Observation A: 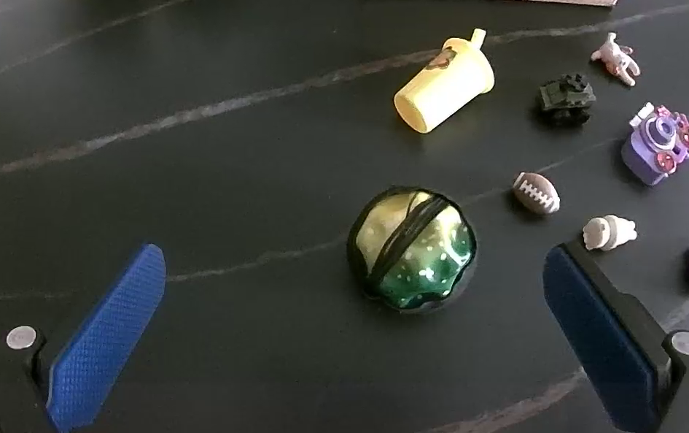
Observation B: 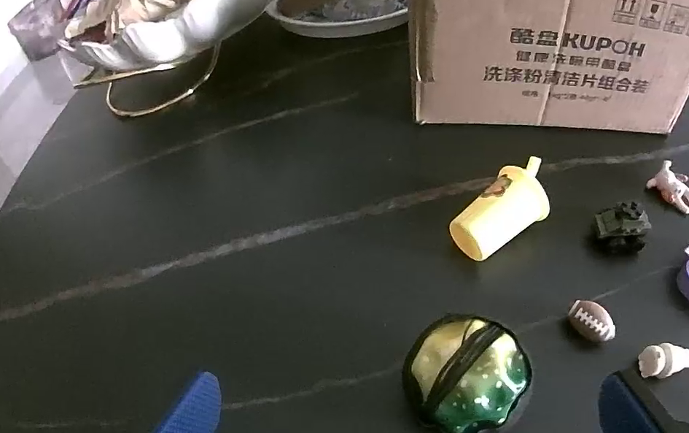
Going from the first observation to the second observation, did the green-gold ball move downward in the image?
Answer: Yes
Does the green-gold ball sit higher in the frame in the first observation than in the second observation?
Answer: Yes
